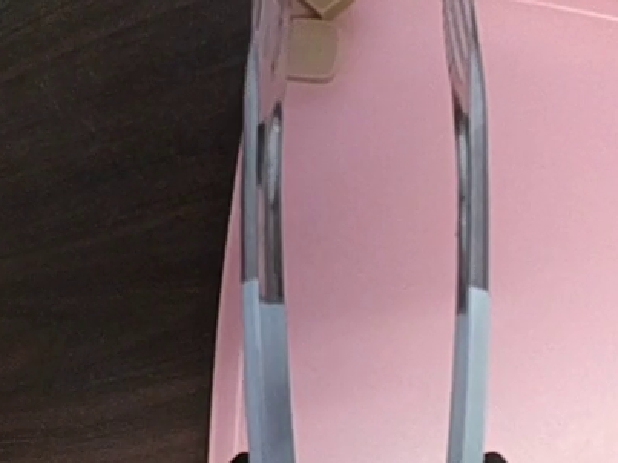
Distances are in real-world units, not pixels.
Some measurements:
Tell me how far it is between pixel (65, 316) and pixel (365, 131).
Roughly 0.160m

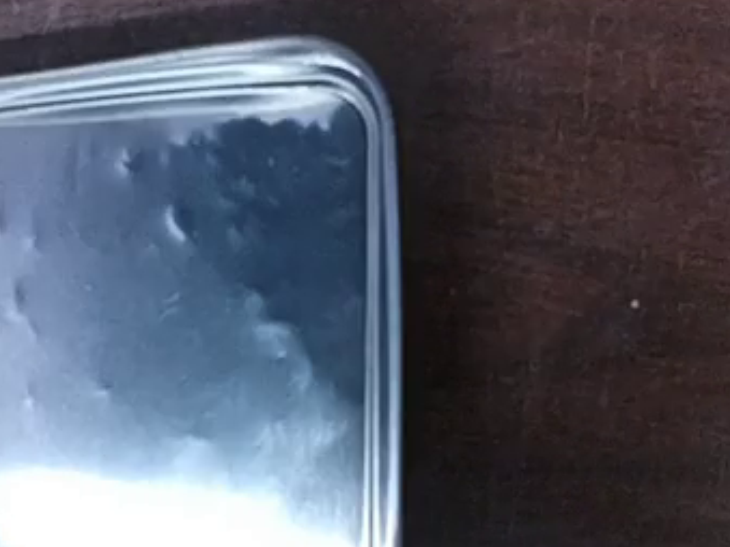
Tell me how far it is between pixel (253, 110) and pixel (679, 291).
Roughly 0.068m

